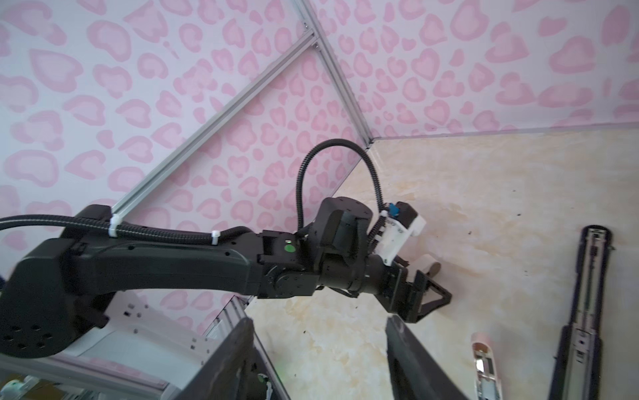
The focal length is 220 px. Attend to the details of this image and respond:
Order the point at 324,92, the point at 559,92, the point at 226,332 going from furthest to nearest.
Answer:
the point at 324,92 → the point at 226,332 → the point at 559,92

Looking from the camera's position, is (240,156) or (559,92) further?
(240,156)

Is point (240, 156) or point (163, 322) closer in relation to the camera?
point (163, 322)

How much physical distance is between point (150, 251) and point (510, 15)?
26.67 inches

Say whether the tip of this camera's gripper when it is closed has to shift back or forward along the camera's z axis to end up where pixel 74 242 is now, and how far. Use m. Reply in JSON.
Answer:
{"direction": "forward", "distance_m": 0.118}

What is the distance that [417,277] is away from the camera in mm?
318

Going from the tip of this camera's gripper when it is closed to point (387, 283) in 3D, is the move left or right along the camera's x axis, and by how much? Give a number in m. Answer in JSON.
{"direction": "right", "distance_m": 0.105}

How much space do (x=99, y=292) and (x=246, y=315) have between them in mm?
466

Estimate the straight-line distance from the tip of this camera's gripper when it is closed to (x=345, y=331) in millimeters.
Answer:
401

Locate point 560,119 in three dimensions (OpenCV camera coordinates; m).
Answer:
(0.517, -0.161, 0.475)

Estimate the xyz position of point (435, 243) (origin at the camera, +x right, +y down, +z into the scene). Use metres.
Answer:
(0.238, 0.083, 0.454)

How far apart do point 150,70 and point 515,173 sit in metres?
0.83

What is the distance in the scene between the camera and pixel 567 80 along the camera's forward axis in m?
0.43

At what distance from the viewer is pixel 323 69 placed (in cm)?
77.3

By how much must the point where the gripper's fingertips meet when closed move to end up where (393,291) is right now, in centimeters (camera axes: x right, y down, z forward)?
(10.8, 7.0, 22.2)

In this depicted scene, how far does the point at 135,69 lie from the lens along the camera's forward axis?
0.51 m

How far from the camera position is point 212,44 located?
583 millimetres

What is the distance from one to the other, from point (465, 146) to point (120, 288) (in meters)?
0.71

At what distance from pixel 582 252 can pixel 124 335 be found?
59.6 cm

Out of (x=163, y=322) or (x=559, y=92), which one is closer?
(x=163, y=322)

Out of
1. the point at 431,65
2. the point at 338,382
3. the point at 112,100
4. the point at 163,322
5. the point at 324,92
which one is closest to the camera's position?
the point at 163,322

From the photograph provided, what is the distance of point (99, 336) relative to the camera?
0.826 feet

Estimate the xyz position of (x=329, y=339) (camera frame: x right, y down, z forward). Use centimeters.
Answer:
(2.4, 26.2, 44.9)

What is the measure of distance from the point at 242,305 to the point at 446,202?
628mm

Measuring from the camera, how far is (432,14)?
1.626ft

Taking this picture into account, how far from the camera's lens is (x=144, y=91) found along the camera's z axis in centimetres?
52.6

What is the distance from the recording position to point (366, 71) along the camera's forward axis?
711mm
